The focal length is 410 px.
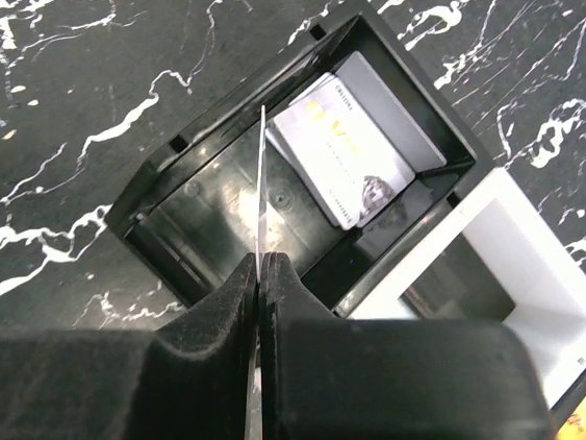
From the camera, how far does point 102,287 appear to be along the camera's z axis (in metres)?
0.252

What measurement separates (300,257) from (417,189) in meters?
0.087

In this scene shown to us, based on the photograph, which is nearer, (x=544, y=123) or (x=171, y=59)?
(x=171, y=59)

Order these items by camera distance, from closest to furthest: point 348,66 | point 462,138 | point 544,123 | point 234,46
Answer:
point 462,138 < point 348,66 < point 234,46 < point 544,123

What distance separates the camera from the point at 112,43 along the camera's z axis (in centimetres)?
25.6

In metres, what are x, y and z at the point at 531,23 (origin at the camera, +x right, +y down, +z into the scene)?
(0.190, -0.157, 0.325)

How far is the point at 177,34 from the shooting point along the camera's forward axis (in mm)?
265

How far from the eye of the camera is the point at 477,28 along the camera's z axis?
31.4 cm

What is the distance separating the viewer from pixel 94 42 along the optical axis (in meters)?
0.254

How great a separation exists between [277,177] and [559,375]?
0.663ft

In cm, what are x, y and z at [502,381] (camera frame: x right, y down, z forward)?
(1.6, 1.2, 3.2)

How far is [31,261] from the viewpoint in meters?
0.244

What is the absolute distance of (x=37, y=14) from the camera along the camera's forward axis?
247 millimetres

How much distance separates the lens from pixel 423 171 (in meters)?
0.269

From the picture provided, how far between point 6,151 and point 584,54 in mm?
434

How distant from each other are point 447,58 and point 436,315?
18.9cm

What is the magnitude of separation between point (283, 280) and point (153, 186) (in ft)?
0.372

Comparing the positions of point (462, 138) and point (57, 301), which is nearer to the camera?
point (462, 138)

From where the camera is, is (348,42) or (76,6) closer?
(348,42)

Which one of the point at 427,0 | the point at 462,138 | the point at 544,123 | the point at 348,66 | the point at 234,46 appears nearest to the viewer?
the point at 462,138

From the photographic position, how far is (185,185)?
0.262m

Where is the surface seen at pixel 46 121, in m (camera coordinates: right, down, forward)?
(-0.152, -0.061, 0.247)

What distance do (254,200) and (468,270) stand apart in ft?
0.513
